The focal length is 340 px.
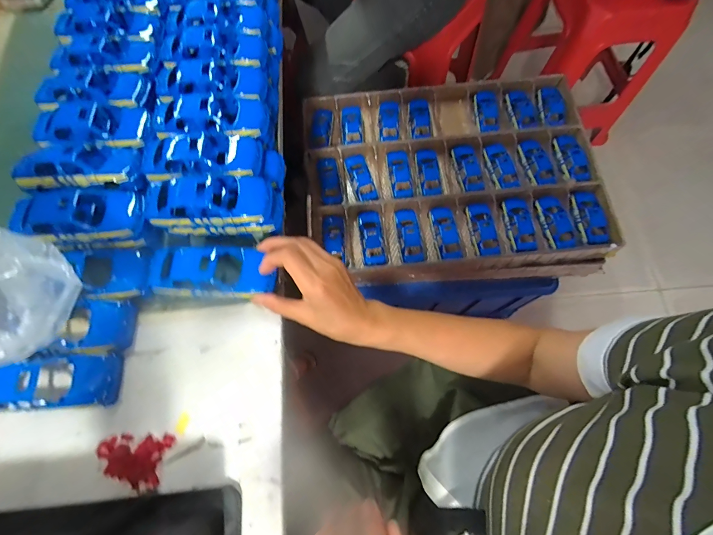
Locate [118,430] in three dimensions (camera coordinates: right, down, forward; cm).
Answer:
(-23.1, 15.8, 32.6)

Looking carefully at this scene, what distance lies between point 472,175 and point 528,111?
0.247 meters

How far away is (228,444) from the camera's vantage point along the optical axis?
320 mm

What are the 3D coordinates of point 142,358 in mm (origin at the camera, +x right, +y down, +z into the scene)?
(-222, 94, 347)

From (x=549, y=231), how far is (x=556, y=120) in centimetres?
33.1

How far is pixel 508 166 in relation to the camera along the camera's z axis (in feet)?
2.534

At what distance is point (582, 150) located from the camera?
2.587ft

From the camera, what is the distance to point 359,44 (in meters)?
0.823

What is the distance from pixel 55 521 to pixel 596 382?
1.526ft

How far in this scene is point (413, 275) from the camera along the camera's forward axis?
0.722 m

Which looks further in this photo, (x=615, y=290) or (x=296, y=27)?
(x=296, y=27)

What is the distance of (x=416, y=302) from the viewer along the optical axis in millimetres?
853

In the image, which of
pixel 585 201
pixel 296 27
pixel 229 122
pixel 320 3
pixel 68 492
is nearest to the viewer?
pixel 68 492

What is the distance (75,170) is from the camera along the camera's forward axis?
0.353 meters

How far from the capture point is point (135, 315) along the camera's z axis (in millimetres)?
359

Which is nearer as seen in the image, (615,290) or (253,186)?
(253,186)

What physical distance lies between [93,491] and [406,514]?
33.6cm

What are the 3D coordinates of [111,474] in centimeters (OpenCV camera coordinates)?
(-22.8, 19.2, 31.2)

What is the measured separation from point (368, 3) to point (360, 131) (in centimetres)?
28.8

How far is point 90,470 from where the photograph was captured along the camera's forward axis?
0.315m

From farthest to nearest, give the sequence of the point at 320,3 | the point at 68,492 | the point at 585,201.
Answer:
the point at 320,3 → the point at 585,201 → the point at 68,492

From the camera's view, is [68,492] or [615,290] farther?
[615,290]

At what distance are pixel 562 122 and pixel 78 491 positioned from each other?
1094 mm
